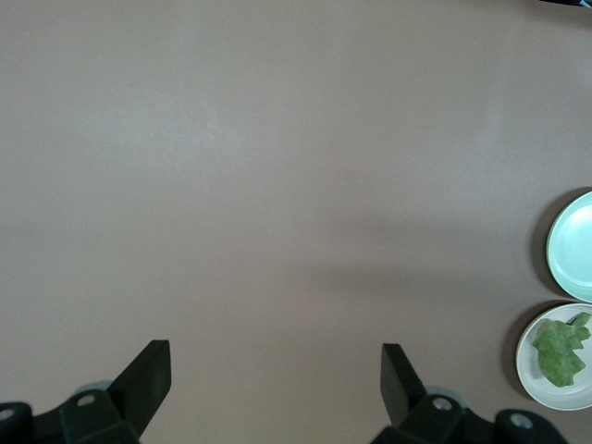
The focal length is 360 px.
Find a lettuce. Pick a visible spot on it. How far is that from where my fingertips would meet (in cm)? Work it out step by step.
Where the fingertips would meet: pixel (276, 361), depth: about 16.4 cm
Lettuce: pixel (561, 346), depth: about 59.7 cm
Forward = object depth - fingertip depth = 59.7 - 16.4 = 43.3 cm
Right of the fingertips: about 45.1 cm
Down from the fingertips: about 14.0 cm
Total distance = sqrt(forward^2 + right^2 + down^2) = sqrt(43.3^2 + 45.1^2 + 14.0^2) = 64.1 cm
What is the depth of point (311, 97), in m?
0.583
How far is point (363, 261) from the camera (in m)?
0.618
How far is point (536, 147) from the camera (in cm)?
59.7
